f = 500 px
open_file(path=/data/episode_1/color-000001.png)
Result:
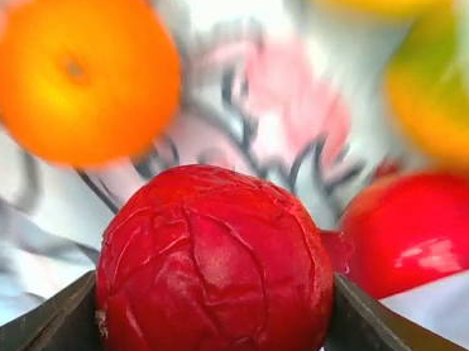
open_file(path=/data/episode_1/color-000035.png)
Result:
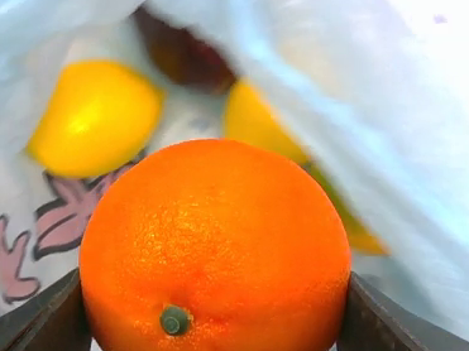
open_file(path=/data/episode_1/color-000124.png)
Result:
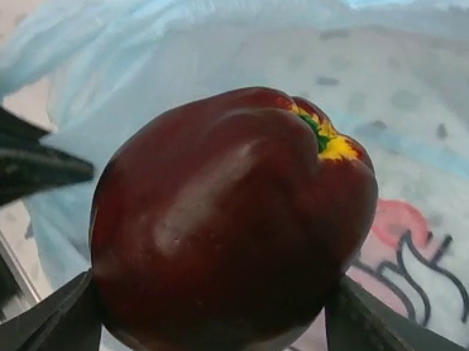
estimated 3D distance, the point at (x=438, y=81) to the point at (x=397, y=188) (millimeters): 72
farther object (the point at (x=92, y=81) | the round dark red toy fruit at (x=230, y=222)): point at (x=92, y=81)
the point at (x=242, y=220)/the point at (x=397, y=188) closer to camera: point at (x=242, y=220)
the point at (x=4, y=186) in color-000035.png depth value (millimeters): 266
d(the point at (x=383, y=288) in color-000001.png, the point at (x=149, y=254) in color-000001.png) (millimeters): 103
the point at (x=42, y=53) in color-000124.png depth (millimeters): 216
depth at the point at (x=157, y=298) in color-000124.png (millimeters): 116
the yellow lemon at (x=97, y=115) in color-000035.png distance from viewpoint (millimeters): 280
